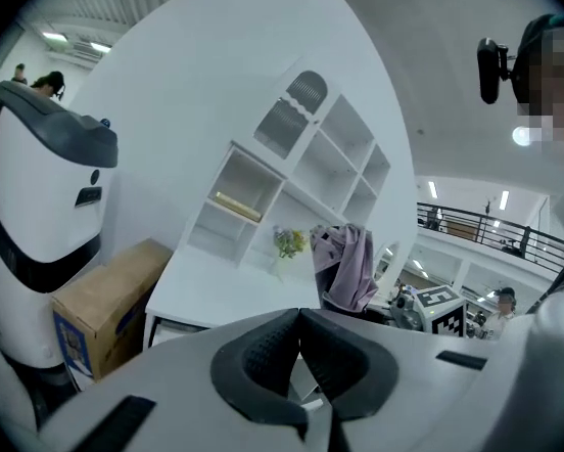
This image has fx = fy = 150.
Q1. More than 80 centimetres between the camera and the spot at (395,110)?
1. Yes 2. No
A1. 1

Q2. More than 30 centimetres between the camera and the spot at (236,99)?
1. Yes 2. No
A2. 1

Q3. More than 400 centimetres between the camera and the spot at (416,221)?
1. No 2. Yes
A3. 1

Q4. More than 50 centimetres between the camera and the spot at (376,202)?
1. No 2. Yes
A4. 2

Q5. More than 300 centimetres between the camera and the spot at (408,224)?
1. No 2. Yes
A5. 1

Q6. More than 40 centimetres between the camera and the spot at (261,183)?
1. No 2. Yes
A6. 2

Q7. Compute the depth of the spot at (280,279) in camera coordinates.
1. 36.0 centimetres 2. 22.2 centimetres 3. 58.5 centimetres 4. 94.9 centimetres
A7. 4

